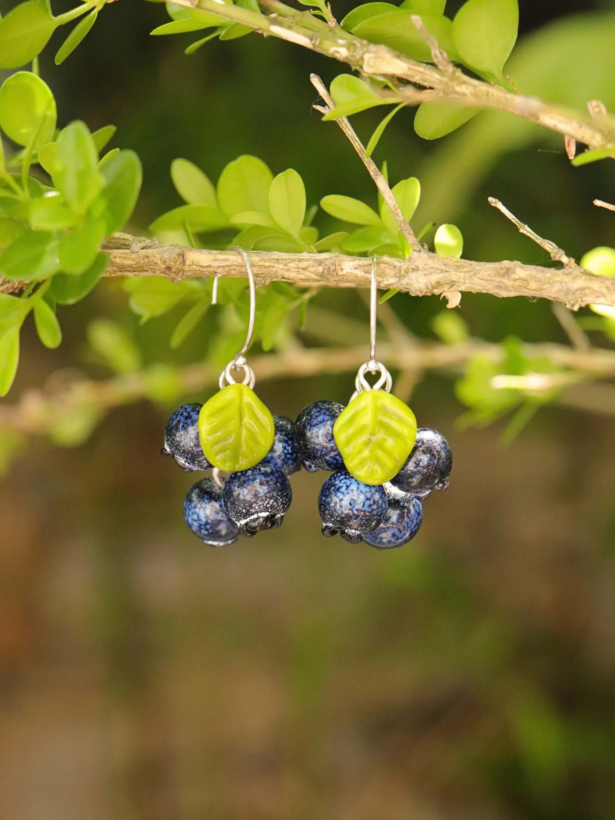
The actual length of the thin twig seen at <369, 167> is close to 1 inch.
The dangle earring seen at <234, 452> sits 6 inches from the camera.
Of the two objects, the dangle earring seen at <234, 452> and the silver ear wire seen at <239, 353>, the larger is the dangle earring.
